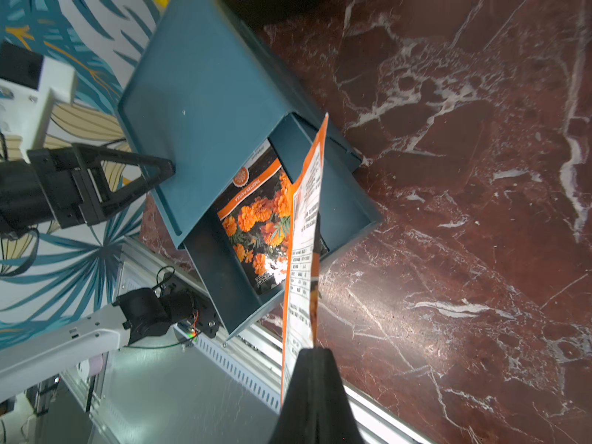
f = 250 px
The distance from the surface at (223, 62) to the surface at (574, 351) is 48.6 centimetres.
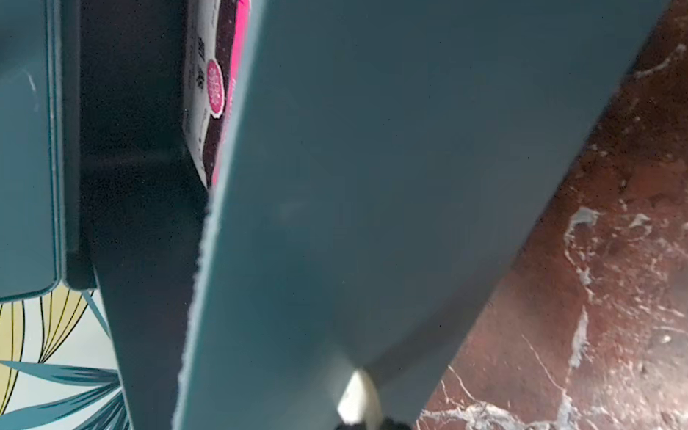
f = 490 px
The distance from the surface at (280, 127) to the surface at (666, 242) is 14.1 centimetres.
